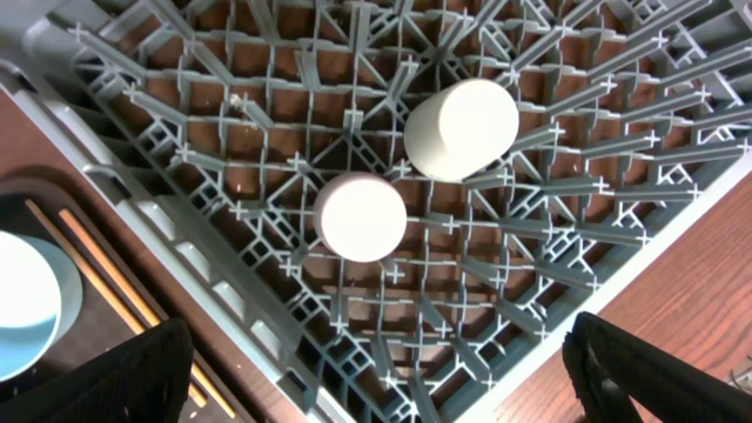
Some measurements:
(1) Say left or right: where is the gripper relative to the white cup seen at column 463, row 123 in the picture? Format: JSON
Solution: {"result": "left"}
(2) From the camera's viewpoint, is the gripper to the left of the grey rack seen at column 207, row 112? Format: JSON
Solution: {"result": false}
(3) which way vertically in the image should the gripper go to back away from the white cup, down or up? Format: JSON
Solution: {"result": "down"}
